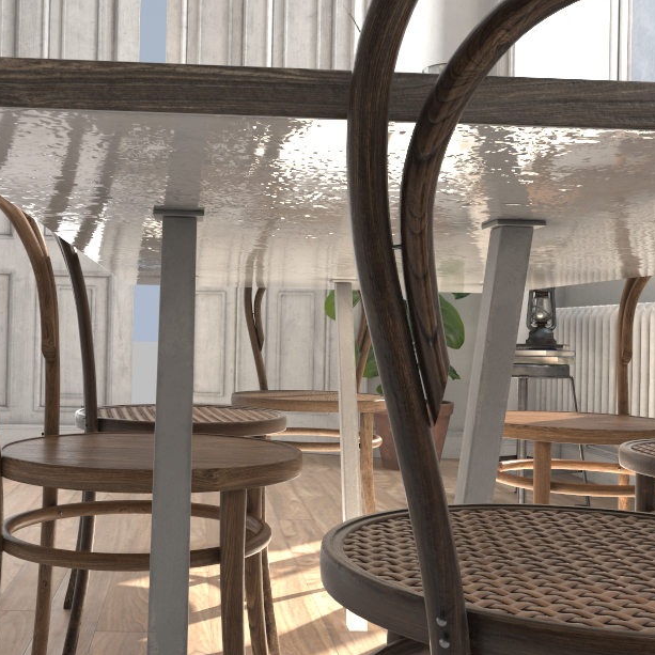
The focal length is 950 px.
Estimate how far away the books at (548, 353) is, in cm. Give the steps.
Opposite edges: (514, 352), (575, 353)
Real size ≈ 22.9 cm
Apparent size = √((575 − 514)² + (353 − 352)²) = 61 px
Distance = focal length × real size / apparent size = 950 × 22.9 / 61 = 356.6 cm
